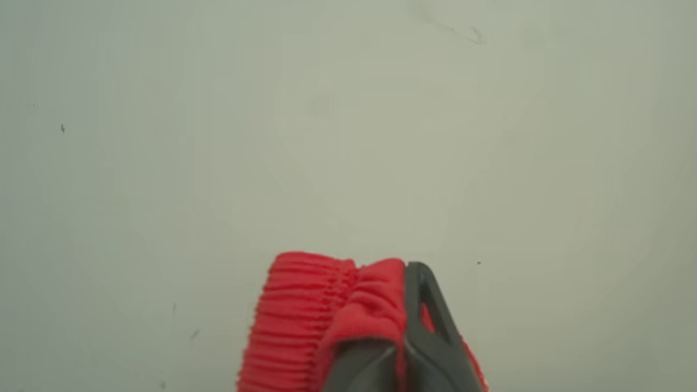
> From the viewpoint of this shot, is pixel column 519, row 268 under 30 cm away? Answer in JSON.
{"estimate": false}
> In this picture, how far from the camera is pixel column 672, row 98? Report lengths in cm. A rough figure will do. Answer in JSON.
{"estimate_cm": 54}
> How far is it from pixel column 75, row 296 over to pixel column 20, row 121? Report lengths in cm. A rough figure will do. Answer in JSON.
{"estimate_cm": 22}
